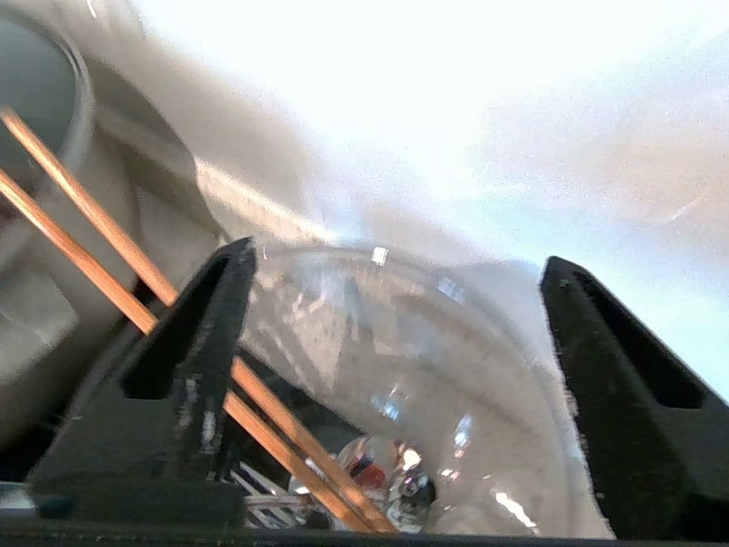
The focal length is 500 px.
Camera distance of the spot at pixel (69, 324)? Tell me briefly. 21.4 cm from the camera.
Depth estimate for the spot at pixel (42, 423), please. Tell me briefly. 23.1 cm, roughly.
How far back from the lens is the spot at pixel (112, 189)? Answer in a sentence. I'd estimate 23.8 cm.
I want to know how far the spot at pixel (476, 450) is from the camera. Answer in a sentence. The depth is 24.4 cm.
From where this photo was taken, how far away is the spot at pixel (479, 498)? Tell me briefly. Maybe 23.0 cm.
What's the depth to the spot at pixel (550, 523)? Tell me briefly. Estimated at 22.2 cm.
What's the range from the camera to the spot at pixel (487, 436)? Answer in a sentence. It's roughly 24.8 cm from the lens.
